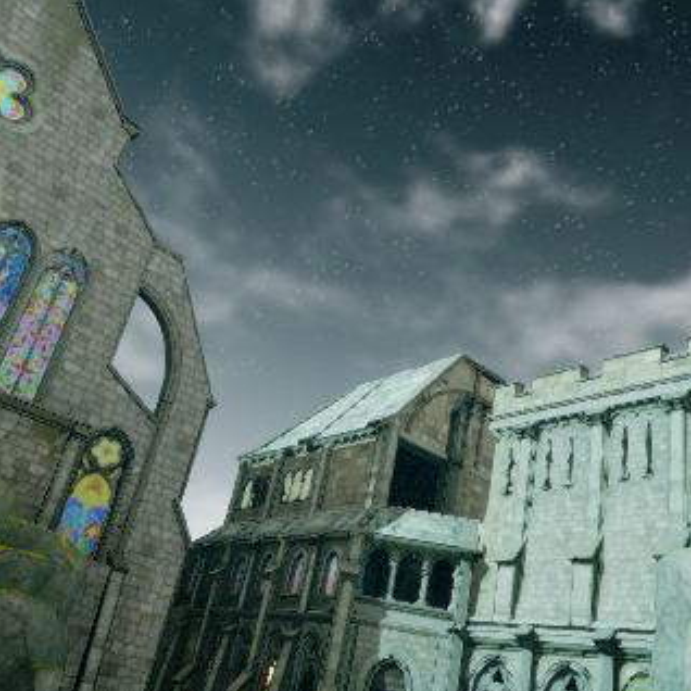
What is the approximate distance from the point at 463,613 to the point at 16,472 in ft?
58.8

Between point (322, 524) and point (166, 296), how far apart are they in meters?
12.7

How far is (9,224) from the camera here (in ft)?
94.9

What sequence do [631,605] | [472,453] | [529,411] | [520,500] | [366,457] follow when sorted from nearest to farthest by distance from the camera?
[631,605], [520,500], [529,411], [366,457], [472,453]

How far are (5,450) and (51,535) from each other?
4.17 m

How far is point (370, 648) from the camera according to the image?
2675 centimetres

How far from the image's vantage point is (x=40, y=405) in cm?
2713

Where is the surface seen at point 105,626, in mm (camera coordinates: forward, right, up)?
(25857, -8918, -10675)

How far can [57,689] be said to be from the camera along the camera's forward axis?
2091 centimetres

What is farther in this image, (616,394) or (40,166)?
(40,166)

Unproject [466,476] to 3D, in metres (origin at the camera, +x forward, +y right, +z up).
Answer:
(34.90, 6.27, -6.89)

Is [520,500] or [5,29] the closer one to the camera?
[520,500]

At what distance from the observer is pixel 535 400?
29817 millimetres

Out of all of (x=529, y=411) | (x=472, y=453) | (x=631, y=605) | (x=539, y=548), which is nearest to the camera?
(x=631, y=605)

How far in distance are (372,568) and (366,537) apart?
4.32 meters

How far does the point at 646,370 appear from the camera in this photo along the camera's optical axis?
85.9 ft

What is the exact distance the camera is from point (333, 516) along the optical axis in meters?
32.3

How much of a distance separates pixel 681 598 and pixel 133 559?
20.5 meters

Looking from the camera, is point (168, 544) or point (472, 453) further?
point (472, 453)

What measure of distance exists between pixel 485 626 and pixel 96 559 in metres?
15.4

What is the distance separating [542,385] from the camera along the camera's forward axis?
29.9 meters

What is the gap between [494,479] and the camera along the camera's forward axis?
29844 mm

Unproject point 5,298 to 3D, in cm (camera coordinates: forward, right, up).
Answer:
(3967, -1859, 233)
